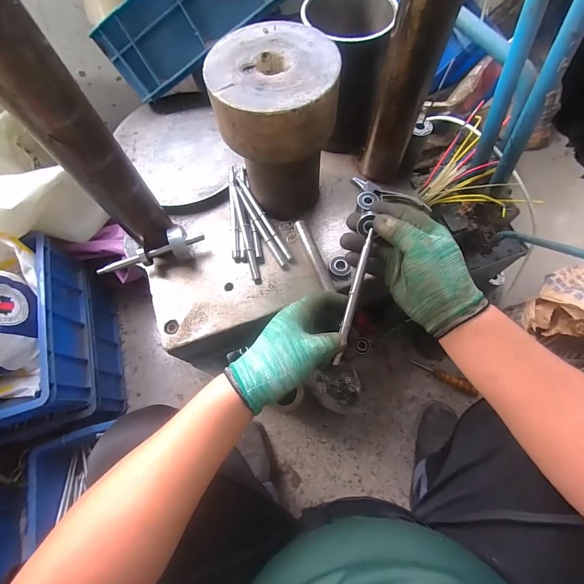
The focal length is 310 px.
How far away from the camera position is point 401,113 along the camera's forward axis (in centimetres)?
42.7

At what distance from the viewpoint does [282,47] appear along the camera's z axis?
34.6cm

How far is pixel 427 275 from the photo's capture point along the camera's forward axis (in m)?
0.314

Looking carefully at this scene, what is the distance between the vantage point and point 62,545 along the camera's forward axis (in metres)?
0.269

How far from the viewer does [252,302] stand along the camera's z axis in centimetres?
46.7

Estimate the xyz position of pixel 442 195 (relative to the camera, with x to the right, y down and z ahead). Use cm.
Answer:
(28.9, -18.6, 59.8)

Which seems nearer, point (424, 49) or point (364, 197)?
point (424, 49)

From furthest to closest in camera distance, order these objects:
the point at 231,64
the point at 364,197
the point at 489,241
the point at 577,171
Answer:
the point at 577,171 → the point at 489,241 → the point at 364,197 → the point at 231,64

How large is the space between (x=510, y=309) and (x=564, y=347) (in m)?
0.214

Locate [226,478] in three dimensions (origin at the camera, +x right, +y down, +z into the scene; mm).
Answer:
(-83, 237, 397)

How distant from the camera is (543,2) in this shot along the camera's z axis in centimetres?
37.7

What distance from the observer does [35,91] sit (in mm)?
256

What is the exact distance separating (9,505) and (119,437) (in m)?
0.594

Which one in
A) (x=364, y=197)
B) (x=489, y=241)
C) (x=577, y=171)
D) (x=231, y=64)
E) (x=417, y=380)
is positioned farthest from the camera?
(x=577, y=171)

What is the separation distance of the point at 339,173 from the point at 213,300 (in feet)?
1.014

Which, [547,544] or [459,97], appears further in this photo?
[459,97]

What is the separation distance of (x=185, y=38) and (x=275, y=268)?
1.367ft

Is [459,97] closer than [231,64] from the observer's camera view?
No

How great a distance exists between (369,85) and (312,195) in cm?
19.3

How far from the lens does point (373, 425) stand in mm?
798

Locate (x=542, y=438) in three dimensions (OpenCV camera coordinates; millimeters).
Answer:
(234, 137, 292)

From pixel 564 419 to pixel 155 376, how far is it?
843 mm

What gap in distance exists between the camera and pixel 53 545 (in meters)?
0.271
